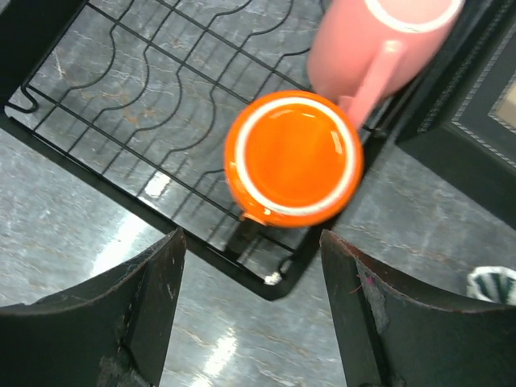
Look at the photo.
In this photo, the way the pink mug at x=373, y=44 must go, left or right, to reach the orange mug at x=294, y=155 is left.
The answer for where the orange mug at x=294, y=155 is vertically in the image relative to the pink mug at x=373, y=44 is down.
